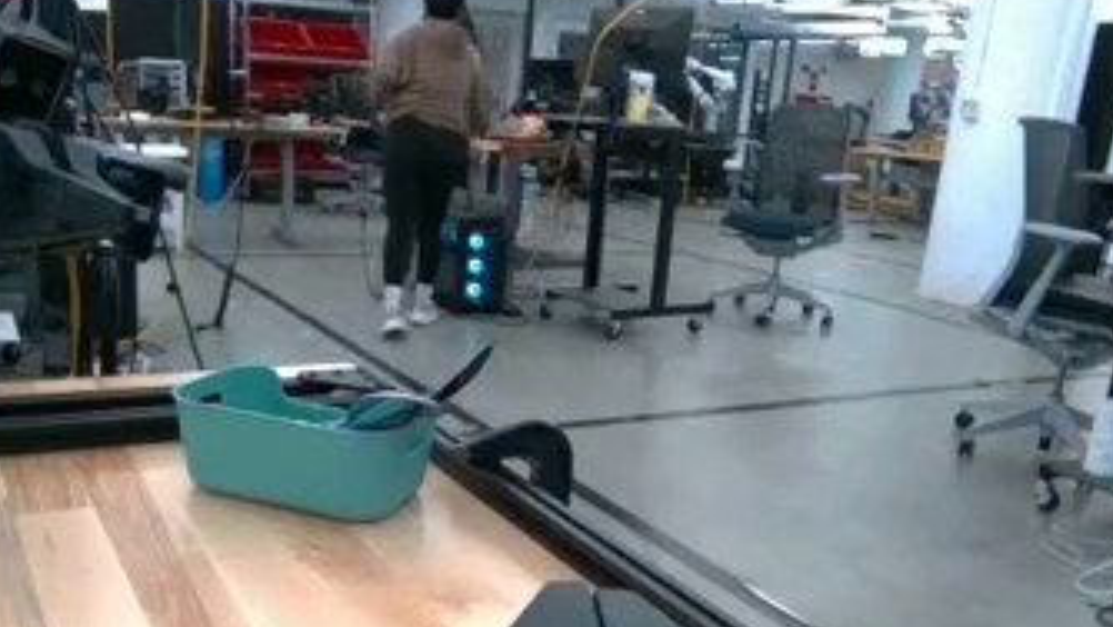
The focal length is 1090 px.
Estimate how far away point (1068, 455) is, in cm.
374.5
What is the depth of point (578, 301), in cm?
544.6
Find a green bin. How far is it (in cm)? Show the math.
Position in the image: (274, 451)
Endpoints: (179, 419), (428, 466)
Size in the image = sqrt((428 - 179)**2 + (466 - 419)**2) = 253 px
Actual size ~ 15.4 cm
Distance from the camera = focal length * actual size / size in the image = 1090 * 15.4 / 253 = 66.3 cm
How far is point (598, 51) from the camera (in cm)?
516.0
